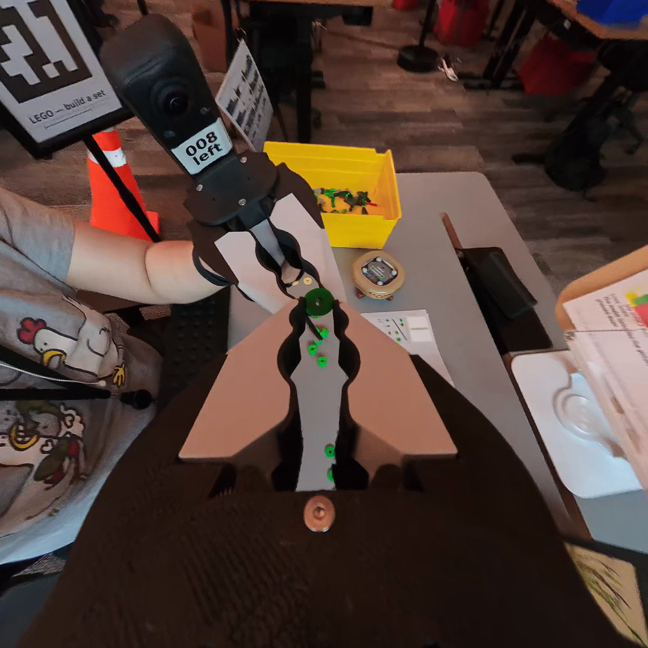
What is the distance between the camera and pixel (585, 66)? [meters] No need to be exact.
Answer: Roughly 2.28 meters from the viewpoint.
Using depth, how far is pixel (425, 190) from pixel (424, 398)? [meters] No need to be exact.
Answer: That's roughly 0.77 meters.
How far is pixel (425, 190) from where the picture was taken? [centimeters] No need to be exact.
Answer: Roughly 71 centimeters from the viewpoint.
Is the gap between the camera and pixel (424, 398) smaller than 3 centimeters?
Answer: No.
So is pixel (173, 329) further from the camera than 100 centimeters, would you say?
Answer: No.
